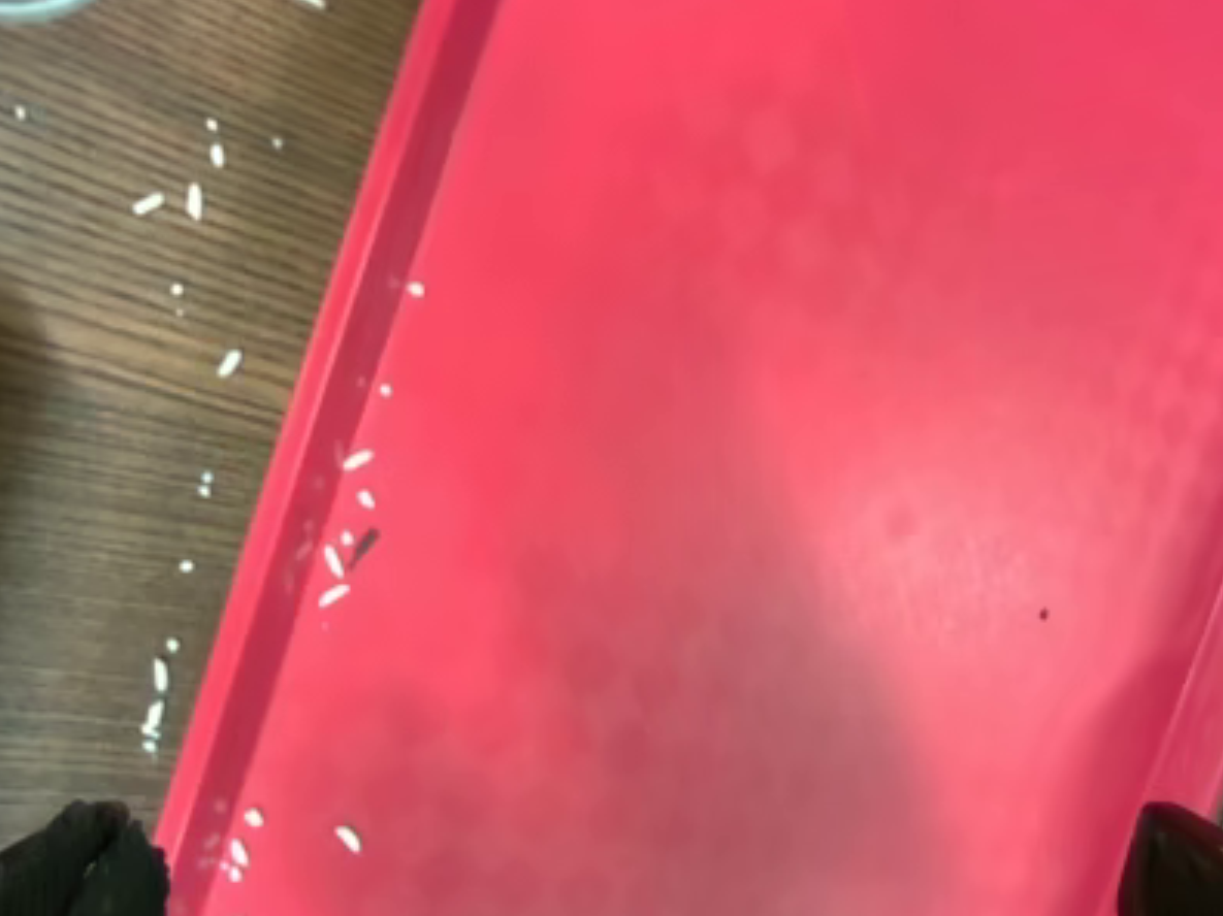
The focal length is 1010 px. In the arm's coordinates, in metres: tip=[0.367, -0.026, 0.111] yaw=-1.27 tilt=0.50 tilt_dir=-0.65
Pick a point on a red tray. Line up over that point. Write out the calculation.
Red tray: pixel (871, 283)
Spot straight below the gripper: (394, 572)
Offset right in the picture ≈ 0.112 m
Offset up in the picture ≈ 0.062 m
Picture right, in the arm's axes = (cos(yaw), sin(yaw)) = (cos(-1.27), sin(-1.27)) = (0.296, -0.955)
Picture up, in the arm's axes = (-sin(yaw), cos(yaw)) = (0.955, 0.296)
Move = offset right × picture right + offset up × picture up = 0.112 × (0.296, -0.955) + 0.062 × (0.955, 0.296) = (0.092, -0.089) m
New position = tip + move = (0.367, -0.026) + (0.092, -0.089) = (0.459, -0.115) m
Length of the move = √(0.092² + (-0.089)²) = 0.128 m
Already lined up (within 0.02 m)? 0.128 ≥ 0.02, so no
